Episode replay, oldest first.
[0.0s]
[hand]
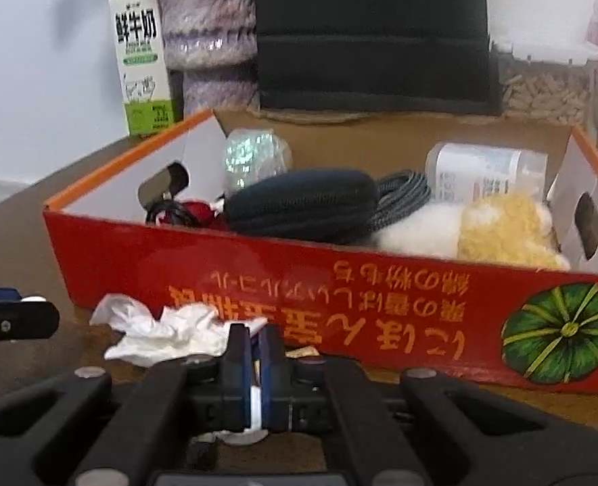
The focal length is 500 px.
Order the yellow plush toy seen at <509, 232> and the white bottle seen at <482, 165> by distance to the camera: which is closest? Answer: the yellow plush toy
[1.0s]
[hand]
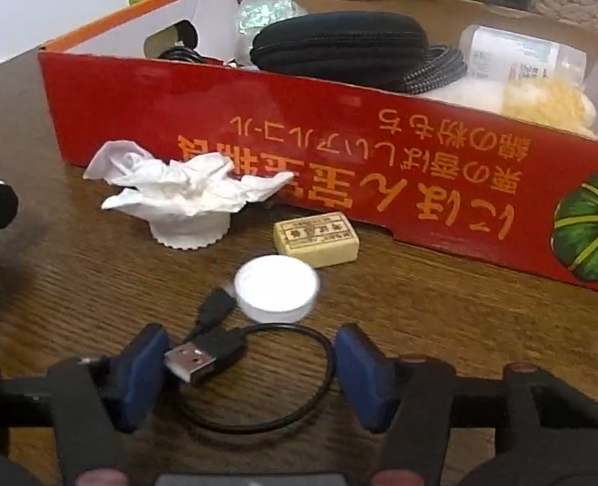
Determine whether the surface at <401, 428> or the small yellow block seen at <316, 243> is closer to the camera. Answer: the surface at <401, 428>
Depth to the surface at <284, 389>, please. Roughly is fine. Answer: 16 cm
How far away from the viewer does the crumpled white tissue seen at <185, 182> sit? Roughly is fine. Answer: 20 cm
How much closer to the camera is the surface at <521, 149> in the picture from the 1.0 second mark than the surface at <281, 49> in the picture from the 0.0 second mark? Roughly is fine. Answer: 36 cm
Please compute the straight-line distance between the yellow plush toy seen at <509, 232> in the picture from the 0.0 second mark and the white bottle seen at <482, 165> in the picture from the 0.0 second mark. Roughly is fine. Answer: 8 cm
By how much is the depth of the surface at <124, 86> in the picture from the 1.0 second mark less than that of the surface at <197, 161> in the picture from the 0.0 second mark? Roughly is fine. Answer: 20 cm
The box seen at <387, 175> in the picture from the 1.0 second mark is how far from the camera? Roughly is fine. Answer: 20 cm
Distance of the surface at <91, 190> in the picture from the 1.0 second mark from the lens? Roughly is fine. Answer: 25 cm
